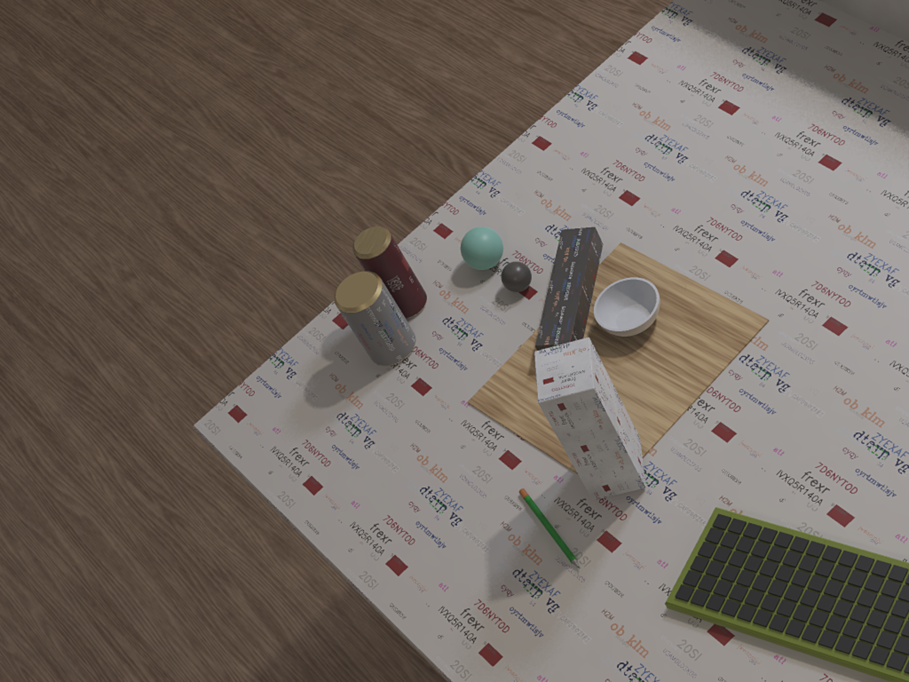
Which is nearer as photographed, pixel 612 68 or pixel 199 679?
pixel 612 68

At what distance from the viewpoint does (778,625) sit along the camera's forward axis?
76.78 inches

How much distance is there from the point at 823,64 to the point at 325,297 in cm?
136.9

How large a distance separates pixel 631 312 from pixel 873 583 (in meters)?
0.51

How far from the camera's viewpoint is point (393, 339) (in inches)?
93.31

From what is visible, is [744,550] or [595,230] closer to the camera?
[744,550]

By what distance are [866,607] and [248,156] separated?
7.451 ft

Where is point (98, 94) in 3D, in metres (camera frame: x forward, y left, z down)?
(4.256, 0.817, -0.565)

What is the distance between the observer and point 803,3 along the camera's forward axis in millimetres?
2539

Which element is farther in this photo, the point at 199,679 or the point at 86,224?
the point at 86,224

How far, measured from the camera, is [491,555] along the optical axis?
2.16 m

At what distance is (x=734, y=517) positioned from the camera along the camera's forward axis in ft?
6.75

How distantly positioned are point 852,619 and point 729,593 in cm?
13.9

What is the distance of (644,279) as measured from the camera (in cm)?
229.0

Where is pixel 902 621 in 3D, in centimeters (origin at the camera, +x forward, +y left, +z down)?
(190.2, -45.9, 28.7)

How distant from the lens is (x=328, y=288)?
3.59 metres

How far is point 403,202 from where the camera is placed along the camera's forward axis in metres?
3.66
